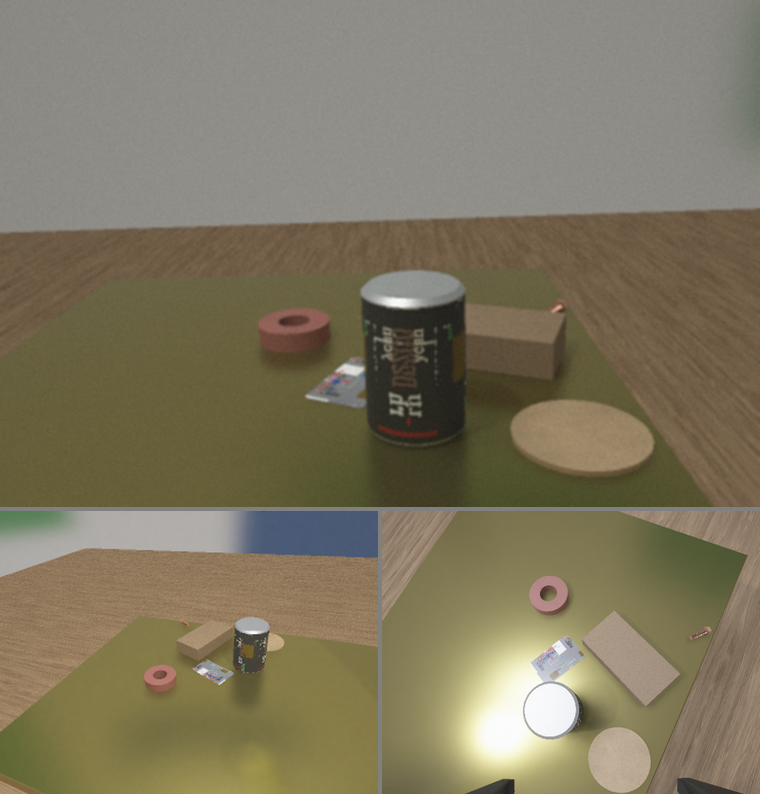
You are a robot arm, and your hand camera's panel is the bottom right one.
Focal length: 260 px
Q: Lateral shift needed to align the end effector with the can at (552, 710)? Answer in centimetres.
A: 3.5 centimetres to the left
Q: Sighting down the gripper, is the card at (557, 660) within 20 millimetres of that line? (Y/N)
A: N
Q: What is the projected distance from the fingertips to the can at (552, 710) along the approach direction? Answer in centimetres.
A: around 21.3 centimetres
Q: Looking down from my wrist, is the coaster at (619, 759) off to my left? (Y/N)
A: N
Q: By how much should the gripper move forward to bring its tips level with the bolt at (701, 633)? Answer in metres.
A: around 0.325 metres
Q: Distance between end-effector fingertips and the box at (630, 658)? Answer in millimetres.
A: around 311 millimetres
